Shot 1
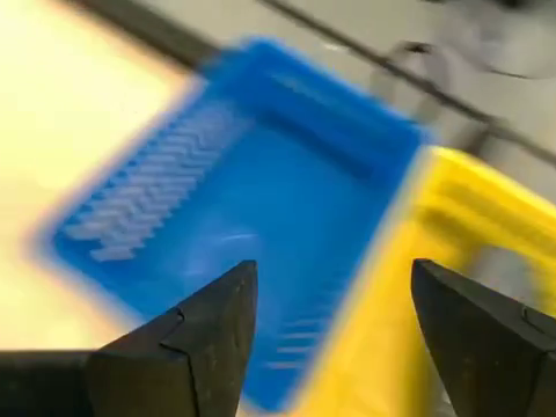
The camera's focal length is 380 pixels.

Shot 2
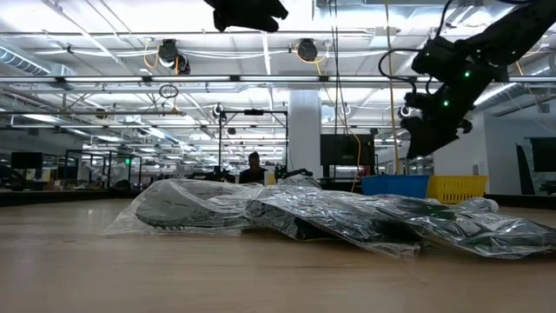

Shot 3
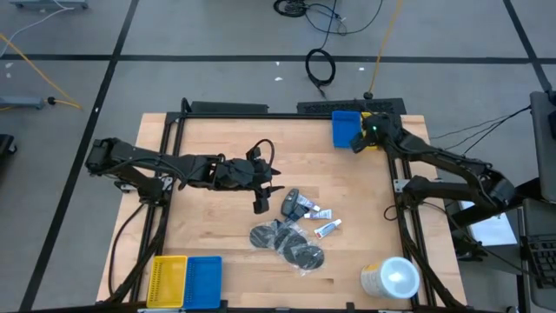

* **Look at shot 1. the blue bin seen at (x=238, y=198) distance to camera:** 224 mm
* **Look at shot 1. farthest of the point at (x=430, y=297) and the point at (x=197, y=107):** The point at (x=197, y=107)
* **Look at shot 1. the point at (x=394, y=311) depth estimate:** 203 mm
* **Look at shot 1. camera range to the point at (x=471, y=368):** 73 mm
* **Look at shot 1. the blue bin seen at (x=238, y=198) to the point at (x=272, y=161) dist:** 34 mm
